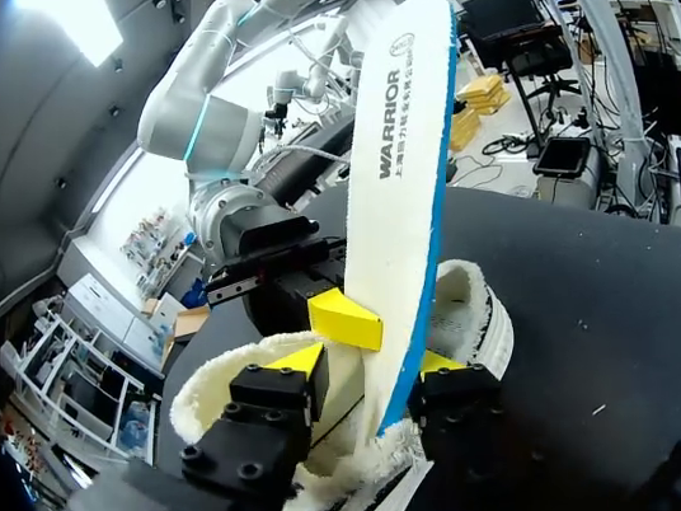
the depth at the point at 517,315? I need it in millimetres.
147
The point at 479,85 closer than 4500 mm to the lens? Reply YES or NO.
YES
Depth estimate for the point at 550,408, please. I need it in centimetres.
9.4
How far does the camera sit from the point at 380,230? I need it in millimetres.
114
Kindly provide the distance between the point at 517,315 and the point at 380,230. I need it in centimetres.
11.7
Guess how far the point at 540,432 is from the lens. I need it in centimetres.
8.9
